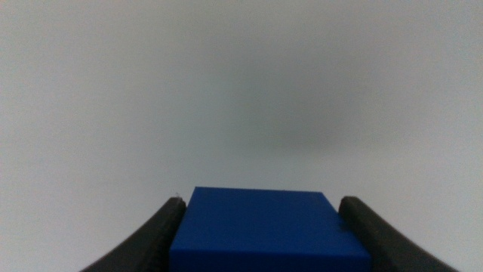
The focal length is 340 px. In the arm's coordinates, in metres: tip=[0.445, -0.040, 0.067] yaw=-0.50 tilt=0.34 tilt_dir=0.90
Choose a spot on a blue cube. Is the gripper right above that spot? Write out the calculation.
Blue cube: pixel (264, 230)
Going straight down, the gripper lands at: (257, 229)
Gap right in the image ≈ 0.000 m
Gap up in the image ≈ 0.004 m
Image right, in the arm's axes = (cos(yaw), sin(yaw)) = (cos(-0.50), sin(-0.50)) = (0.878, -0.479)
Image up, in the arm's axes = (-sin(yaw), cos(yaw)) = (0.479, 0.878)
Move = gap right * image right + gap up * image up = 0.000 * (0.878, -0.479) + 0.004 * (0.479, 0.878) = (0.002, 0.004) m
New position = tip + move = (0.445, -0.040) + (0.002, 0.004) = (0.447, -0.036) m
Distance to move = sqrt(0.002^2 + 0.004^2) = 0.004 m
Lined up (within 0.02 m)? 0.004 < 0.02, so yes
